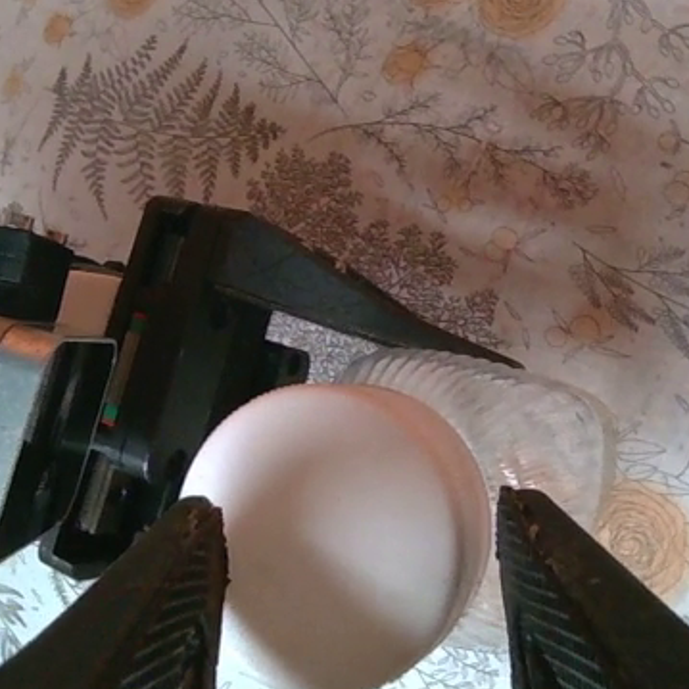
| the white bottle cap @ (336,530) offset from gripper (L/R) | left by 0.4 cm |
